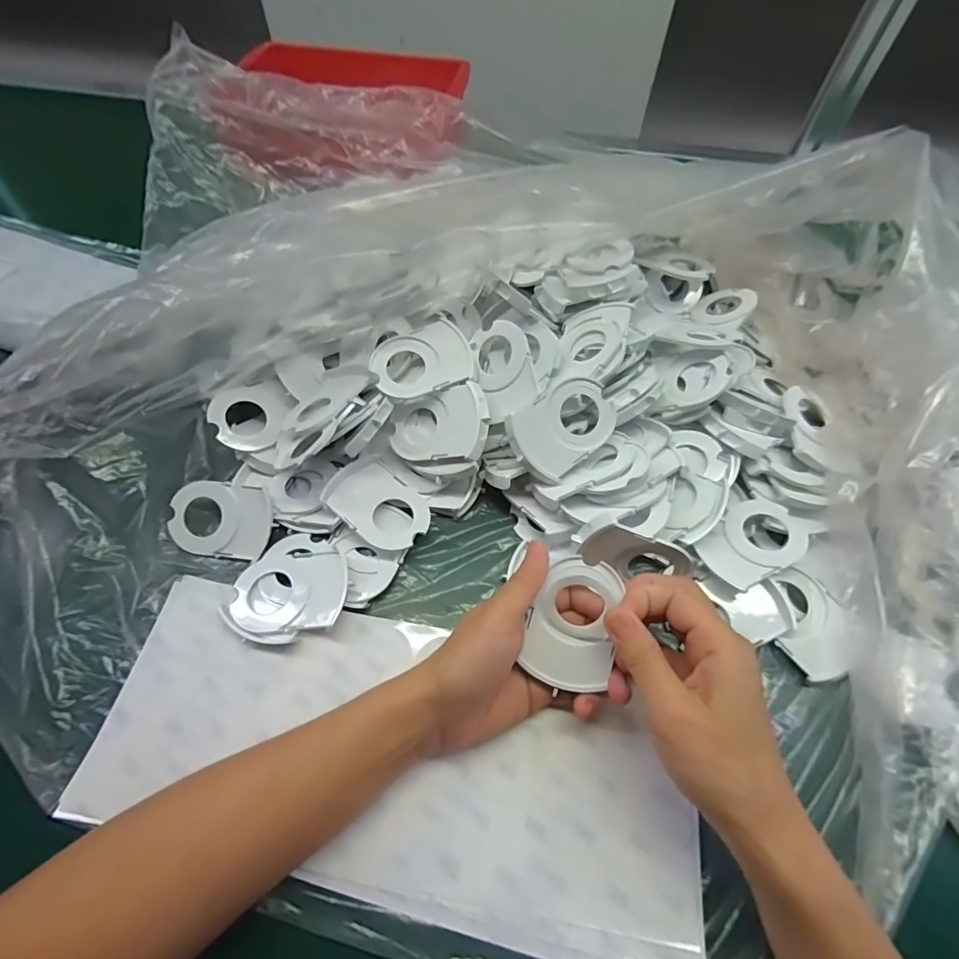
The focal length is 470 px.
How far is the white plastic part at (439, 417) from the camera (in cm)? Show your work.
Endpoints: (391, 418), (489, 418)
True size ≈ 7.4 cm
Apparent size = 489 - 391 = 98 px
Depth = focal length * true size / apparent size = 470 * 7.4 / 98 = 35.5 cm
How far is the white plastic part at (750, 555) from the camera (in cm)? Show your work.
Endpoints: (783, 507), (718, 577)
True size ≈ 6.8 cm
Apparent size = sqrt((783 - 718)^2 + (577 - 507)^2) = 96 px
Depth = focal length * true size / apparent size = 470 * 6.8 / 96 = 33.3 cm
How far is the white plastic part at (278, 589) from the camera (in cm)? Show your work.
Endpoints: (234, 588), (347, 588)
True size ≈ 7.9 cm
Apparent size = 347 - 234 = 113 px
Depth = focal length * true size / apparent size = 470 * 7.9 / 113 = 32.9 cm
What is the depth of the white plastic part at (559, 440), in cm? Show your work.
Endpoints: (524, 464), (612, 405)
True size ≈ 7.6 cm
Apparent size = sqrt((612 - 524)^2 + (464 - 405)^2) = 106 px
Depth = focal length * true size / apparent size = 470 * 7.6 / 106 = 33.7 cm
